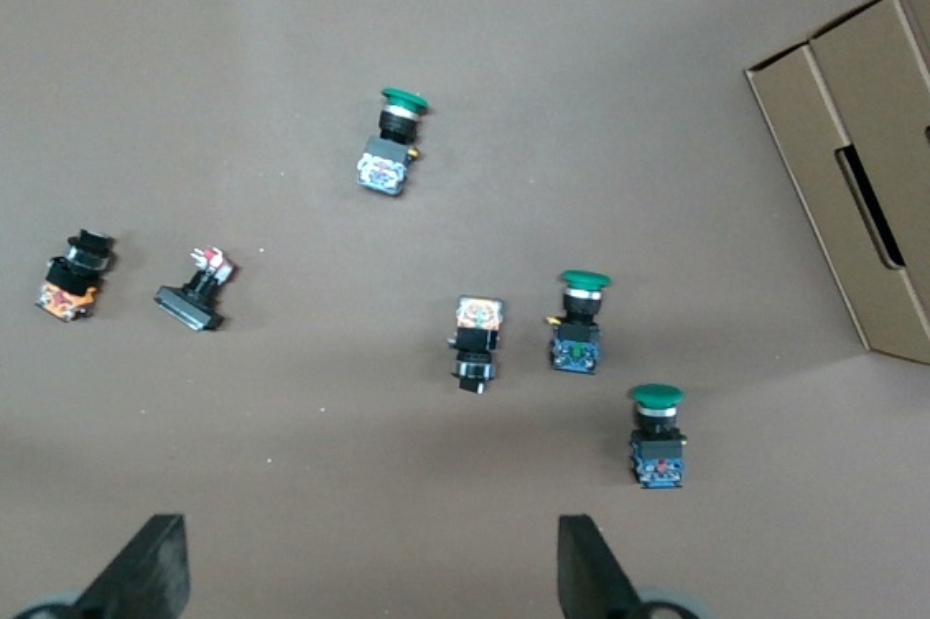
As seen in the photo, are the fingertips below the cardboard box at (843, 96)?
Yes
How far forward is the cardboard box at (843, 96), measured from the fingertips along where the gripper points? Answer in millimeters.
245mm
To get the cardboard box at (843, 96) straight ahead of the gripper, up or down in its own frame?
Up
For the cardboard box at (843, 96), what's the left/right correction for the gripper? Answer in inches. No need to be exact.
Right: 11in
